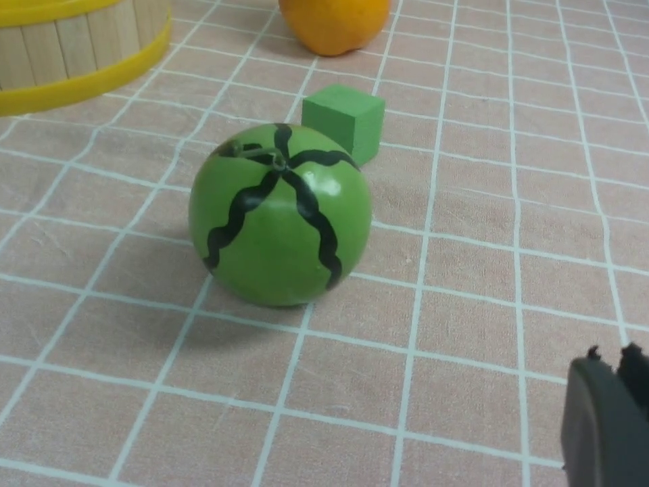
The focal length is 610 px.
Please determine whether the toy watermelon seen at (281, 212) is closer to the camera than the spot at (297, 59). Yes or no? yes
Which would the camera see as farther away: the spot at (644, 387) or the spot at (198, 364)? the spot at (198, 364)
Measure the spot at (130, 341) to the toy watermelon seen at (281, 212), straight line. 8.9cm
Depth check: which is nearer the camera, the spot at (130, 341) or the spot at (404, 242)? the spot at (130, 341)
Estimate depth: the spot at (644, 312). 28.8cm
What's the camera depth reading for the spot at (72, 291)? 27.9cm
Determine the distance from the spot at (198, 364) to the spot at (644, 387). 19.2cm
